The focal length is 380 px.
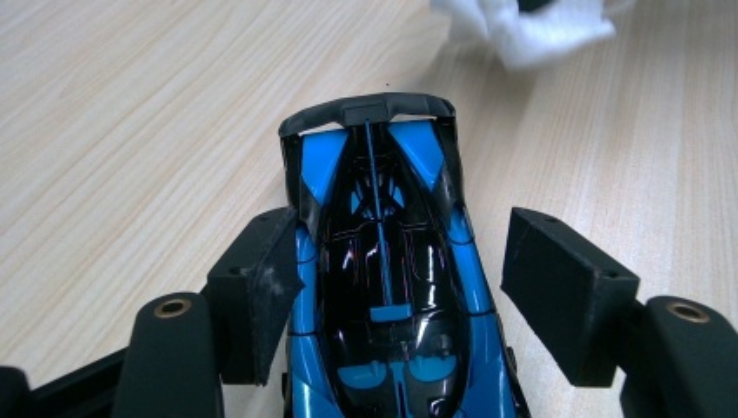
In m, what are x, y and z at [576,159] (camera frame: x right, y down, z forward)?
(0.093, -0.022, 0.169)

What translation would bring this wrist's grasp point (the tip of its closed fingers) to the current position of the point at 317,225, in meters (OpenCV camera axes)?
(-0.026, -0.002, 0.010)

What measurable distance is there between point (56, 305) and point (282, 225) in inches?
5.19

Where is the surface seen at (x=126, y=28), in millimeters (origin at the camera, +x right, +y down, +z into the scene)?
(-163, -121, 251)

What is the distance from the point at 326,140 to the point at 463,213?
0.055 m

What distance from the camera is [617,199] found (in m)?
0.157

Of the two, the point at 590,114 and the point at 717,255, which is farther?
the point at 590,114

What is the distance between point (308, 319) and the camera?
0.114 meters

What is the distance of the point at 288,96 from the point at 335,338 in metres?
0.139

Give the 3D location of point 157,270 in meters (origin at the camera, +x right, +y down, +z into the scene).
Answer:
(-0.088, 0.026, 0.156)

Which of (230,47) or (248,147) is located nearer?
(248,147)

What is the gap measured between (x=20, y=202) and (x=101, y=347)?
9.5cm

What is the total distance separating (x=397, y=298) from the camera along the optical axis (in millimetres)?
115

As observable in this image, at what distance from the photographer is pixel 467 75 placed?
0.664ft

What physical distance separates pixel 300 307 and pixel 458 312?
1.87 inches

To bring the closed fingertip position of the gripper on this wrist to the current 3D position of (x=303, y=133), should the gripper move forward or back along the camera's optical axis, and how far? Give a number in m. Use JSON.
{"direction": "forward", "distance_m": 0.027}

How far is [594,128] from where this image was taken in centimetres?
17.7

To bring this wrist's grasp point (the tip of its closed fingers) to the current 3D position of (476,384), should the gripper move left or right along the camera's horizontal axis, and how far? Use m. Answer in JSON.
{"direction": "right", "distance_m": 0.019}

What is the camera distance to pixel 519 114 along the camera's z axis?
186 mm

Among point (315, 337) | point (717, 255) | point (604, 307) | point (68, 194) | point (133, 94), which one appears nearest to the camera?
point (604, 307)

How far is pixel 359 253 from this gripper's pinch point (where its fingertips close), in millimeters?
17

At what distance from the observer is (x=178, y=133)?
196mm

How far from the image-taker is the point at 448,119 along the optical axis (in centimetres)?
14.1

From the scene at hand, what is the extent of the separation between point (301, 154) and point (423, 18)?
0.151m

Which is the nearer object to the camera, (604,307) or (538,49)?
(604,307)

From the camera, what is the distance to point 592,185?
16.1 centimetres

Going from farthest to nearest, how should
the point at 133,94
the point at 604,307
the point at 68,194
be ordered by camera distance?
the point at 133,94, the point at 68,194, the point at 604,307
